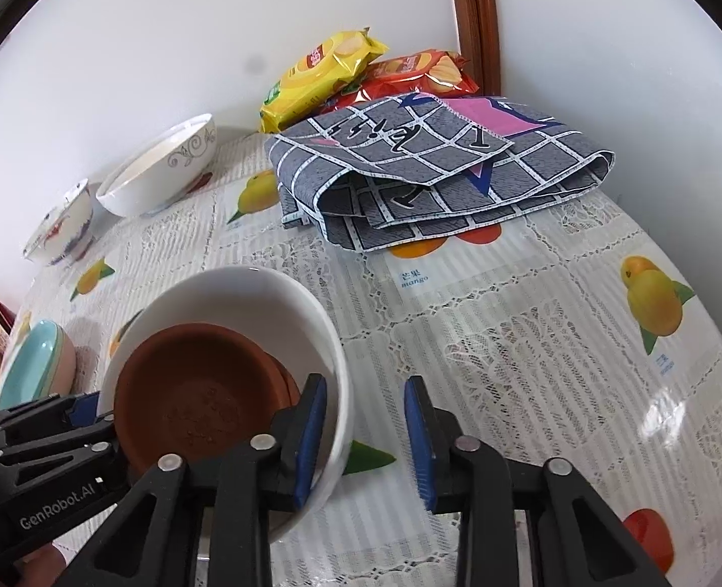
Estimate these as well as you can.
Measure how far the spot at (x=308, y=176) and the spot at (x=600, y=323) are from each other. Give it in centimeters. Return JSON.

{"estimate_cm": 19.7}

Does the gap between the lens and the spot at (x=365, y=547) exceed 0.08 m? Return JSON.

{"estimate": true}

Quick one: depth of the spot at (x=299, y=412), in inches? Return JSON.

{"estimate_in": 3.4}

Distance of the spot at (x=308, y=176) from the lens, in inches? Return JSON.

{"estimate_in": 7.0}

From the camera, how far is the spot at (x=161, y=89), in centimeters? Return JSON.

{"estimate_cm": 34.2}

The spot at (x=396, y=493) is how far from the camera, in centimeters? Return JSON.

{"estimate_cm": 11.6}

